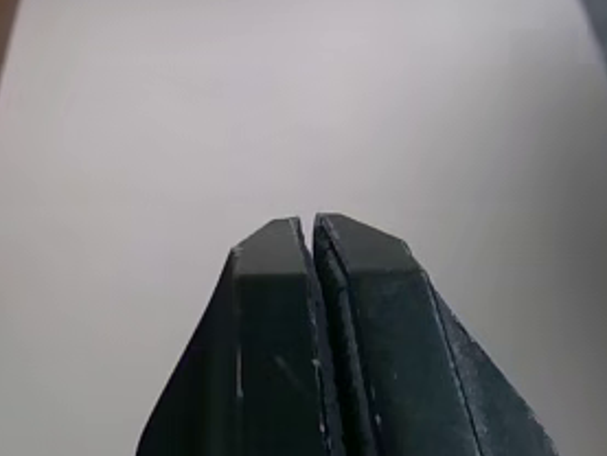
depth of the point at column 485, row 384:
72 mm
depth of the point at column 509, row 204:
216 mm
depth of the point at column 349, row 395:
70 mm
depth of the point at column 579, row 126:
242 mm
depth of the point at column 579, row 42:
272 mm
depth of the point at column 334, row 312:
78 mm
